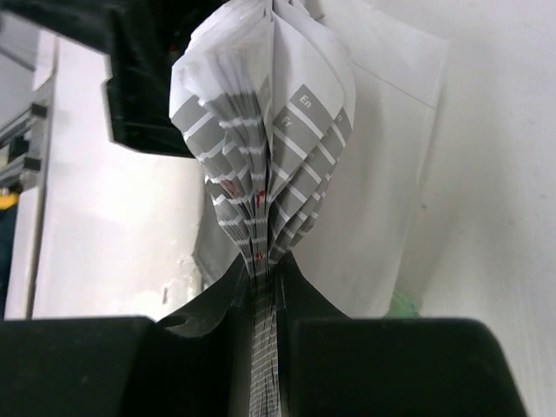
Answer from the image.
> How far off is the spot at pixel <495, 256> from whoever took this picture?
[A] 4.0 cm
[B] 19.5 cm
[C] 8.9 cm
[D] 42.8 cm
B
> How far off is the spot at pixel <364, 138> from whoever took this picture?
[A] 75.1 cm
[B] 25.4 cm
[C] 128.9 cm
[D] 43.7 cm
B
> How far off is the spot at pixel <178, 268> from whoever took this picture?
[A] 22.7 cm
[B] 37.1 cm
B
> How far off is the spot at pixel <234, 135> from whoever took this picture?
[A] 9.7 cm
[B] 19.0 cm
A
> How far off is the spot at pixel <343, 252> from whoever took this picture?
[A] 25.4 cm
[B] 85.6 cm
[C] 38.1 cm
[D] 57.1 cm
A
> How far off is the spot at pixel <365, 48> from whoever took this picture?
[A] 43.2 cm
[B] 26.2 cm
B
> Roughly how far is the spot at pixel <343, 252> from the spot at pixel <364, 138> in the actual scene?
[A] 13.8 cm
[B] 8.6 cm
B
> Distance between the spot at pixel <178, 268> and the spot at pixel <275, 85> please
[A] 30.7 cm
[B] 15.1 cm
A
